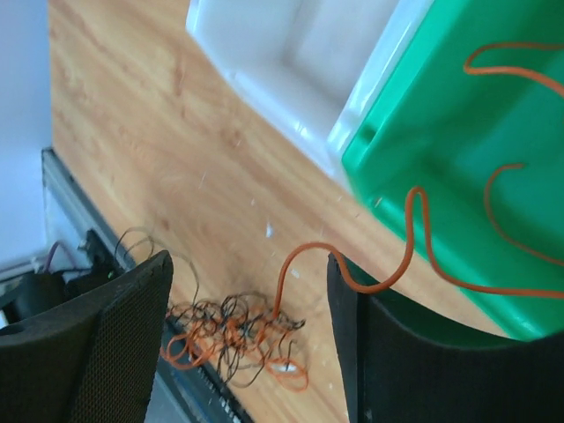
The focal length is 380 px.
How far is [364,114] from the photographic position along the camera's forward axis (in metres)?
0.147

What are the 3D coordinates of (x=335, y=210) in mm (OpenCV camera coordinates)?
(37, -1, 269)

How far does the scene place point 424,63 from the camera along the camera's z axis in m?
0.128

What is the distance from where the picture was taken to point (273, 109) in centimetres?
22.3

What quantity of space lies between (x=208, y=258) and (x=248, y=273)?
0.062 meters

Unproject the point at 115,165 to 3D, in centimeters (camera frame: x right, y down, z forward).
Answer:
(-22.3, -6.2, 49.5)

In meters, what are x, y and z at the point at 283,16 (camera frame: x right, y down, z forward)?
(0.001, -0.122, 0.235)

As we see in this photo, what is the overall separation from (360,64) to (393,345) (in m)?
0.189

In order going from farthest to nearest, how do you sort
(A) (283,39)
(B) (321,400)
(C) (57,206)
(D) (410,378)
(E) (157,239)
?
(C) (57,206) > (E) (157,239) > (B) (321,400) > (A) (283,39) > (D) (410,378)

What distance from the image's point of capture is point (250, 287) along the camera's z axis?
0.362 metres

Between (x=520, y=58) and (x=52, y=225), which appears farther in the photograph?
(x=52, y=225)

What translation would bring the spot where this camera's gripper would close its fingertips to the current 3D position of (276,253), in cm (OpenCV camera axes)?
(0.7, 1.7, 17.5)

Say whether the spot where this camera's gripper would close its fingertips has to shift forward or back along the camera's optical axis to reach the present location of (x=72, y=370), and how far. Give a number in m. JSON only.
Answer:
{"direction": "back", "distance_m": 0.079}

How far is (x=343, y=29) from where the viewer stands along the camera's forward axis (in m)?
0.226

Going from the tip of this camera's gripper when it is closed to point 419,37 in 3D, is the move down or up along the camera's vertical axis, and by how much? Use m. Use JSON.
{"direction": "up", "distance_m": 0.076}

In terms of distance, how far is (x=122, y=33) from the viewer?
397 millimetres

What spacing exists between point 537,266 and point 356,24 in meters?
0.159

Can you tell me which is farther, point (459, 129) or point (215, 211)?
point (215, 211)

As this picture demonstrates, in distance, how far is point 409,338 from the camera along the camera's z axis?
0.068 m

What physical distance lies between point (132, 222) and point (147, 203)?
6.2 centimetres

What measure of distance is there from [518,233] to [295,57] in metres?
0.169

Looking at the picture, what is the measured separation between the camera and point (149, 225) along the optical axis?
47.3 centimetres

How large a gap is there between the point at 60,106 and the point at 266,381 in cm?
50.9

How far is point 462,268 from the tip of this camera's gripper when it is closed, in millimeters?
96

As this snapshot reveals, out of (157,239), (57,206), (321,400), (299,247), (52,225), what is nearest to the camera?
(299,247)

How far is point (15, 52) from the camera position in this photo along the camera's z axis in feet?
1.839

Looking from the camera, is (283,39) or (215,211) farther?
(215,211)
